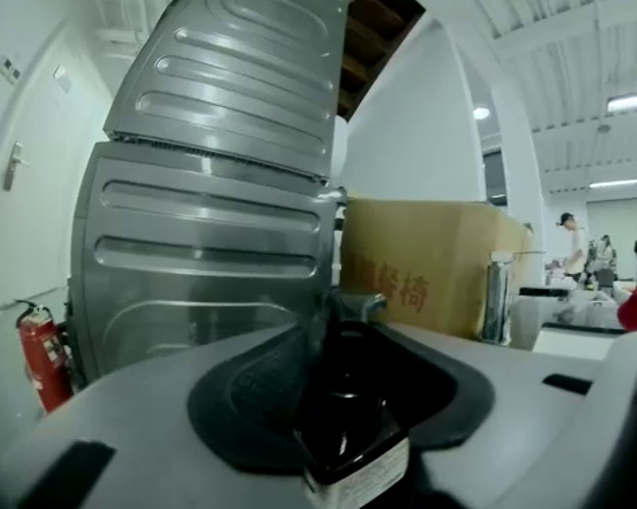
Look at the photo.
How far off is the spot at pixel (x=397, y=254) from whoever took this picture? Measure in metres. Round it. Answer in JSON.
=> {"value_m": 0.51}
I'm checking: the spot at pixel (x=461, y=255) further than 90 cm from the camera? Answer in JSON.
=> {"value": false}
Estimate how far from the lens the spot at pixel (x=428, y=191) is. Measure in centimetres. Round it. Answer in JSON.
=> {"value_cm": 103}
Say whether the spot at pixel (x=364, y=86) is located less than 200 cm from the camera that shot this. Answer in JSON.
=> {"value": true}
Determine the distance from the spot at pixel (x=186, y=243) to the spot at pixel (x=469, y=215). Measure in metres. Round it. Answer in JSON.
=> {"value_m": 0.55}
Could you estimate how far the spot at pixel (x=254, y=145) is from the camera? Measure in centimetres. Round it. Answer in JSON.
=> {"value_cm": 35}
